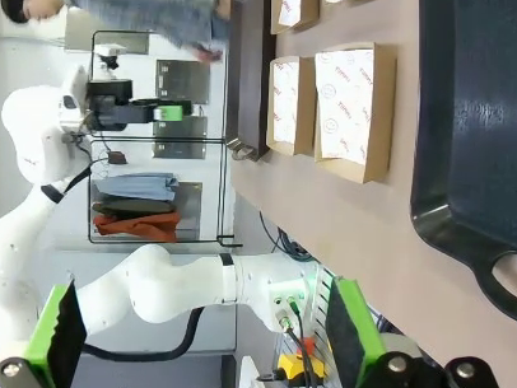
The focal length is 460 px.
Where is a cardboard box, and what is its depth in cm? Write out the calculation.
Pixel: (301, 144)
Edge pixels: (289, 154), (294, 58)
Size in the image = √((294 − 289)² + (154 − 58)²) = 96 px
Actual size ≈ 14.2 cm
Depth = focal length × actual size / size in the image = 460 × 14.2 / 96 = 68.0 cm
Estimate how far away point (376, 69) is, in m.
0.436
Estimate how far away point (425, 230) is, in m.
0.335
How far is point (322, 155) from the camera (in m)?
0.558
